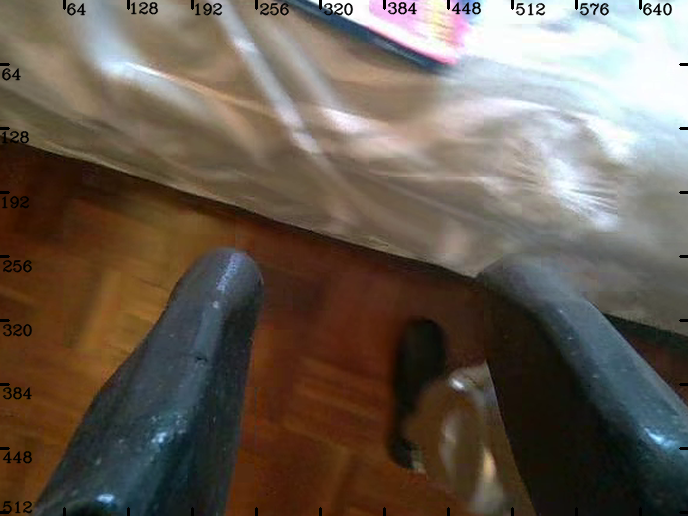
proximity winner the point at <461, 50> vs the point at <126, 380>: The point at <126, 380>
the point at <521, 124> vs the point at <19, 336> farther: The point at <19, 336>
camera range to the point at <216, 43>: 24.5cm
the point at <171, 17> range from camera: 24.1cm
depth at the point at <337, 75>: 24.8cm
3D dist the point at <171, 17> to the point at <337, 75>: 9.0cm
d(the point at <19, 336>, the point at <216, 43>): 78.0cm
